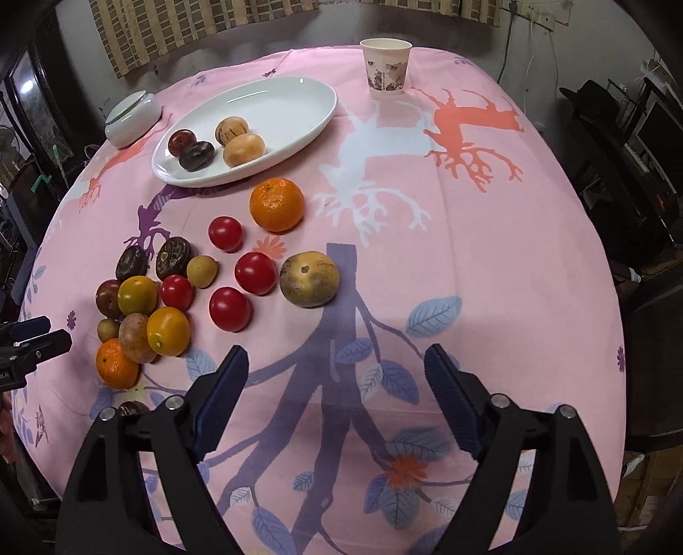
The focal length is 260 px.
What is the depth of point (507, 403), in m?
0.063
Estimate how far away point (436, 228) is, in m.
0.208
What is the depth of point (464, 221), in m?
0.207
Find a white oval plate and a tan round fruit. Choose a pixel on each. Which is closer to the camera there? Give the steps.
White oval plate: at (298, 111), depth ≈ 30.5 cm
Tan round fruit: at (309, 278), depth ≈ 17.2 cm
Comparison: 17.2 < 30.5
Closer: tan round fruit
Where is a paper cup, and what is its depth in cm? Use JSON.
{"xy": [385, 66], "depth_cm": 26.5}
